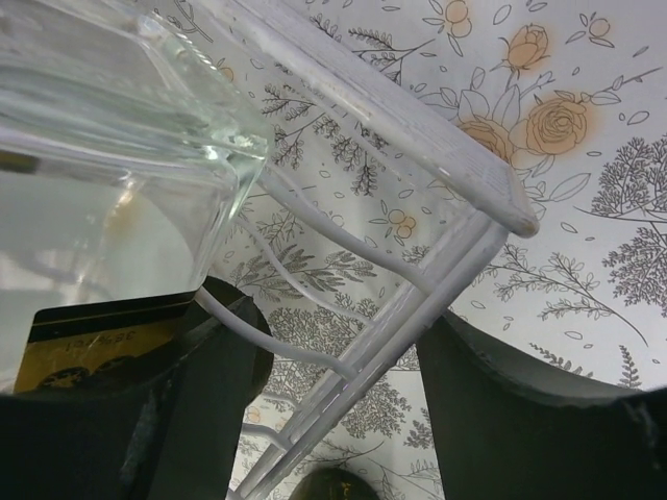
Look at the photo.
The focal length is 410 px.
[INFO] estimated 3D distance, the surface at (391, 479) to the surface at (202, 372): 248 millimeters
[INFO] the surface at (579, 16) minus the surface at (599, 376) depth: -38 millimeters
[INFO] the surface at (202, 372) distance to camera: 91 millimeters
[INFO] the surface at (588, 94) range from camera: 190 millimeters
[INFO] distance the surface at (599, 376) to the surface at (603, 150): 121 millimeters
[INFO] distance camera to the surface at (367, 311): 260 millimeters
